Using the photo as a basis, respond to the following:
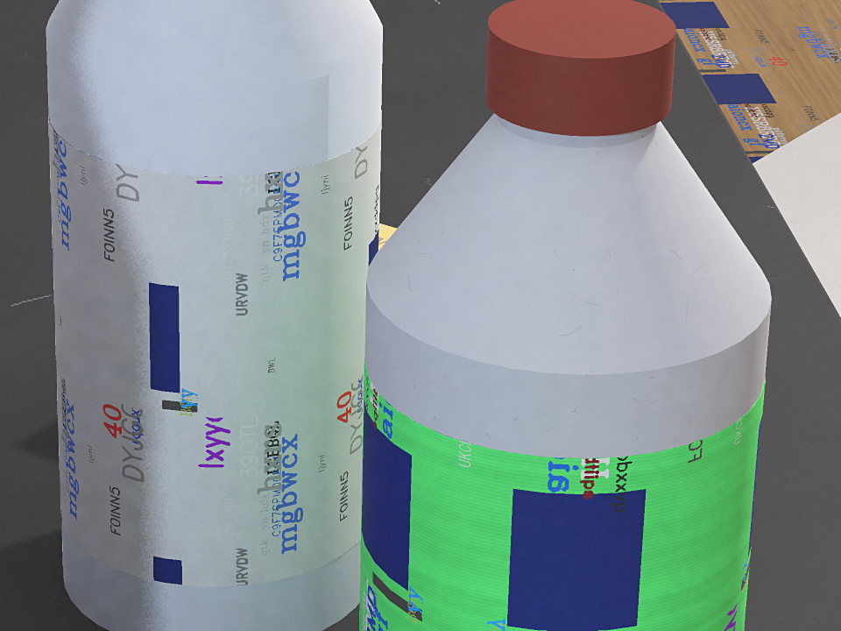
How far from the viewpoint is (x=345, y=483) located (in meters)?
0.58

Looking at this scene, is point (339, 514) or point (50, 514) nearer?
point (339, 514)

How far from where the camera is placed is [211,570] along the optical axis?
57.0 cm

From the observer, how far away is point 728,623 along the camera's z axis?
49.9cm

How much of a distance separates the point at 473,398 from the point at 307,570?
12.0 centimetres

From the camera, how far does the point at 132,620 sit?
1.901 feet

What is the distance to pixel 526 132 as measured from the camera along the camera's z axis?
18.45 inches

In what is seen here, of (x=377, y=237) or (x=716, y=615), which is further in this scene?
(x=377, y=237)

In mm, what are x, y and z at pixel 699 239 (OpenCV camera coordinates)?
(45, -12, 473)

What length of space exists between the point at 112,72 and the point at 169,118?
0.53 inches

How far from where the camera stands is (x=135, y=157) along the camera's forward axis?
535 millimetres

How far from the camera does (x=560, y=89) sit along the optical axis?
460mm

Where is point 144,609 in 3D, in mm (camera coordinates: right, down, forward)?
(-54, 57, 577)

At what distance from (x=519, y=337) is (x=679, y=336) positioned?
0.03 meters

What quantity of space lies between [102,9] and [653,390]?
0.444 ft

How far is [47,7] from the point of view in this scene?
905 millimetres

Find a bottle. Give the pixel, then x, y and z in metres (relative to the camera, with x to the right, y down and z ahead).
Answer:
(563, 358), at (0.022, 0.007, 0.461)

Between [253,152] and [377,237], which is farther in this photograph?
[377,237]
